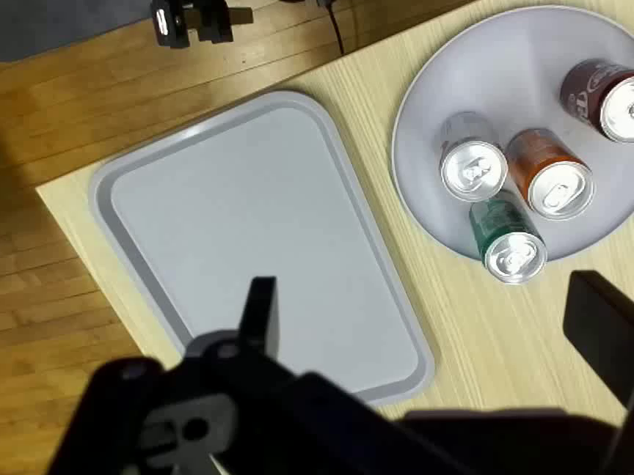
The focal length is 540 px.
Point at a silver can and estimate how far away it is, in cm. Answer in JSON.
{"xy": [475, 168], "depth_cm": 45.7}
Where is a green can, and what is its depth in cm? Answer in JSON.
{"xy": [514, 253], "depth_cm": 48.6}
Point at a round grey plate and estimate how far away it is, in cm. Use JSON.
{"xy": [494, 72], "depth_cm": 51.8}
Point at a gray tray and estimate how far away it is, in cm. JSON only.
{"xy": [230, 204], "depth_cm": 61.2}
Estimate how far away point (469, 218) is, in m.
0.585
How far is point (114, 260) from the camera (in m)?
0.666
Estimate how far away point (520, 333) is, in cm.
64.3
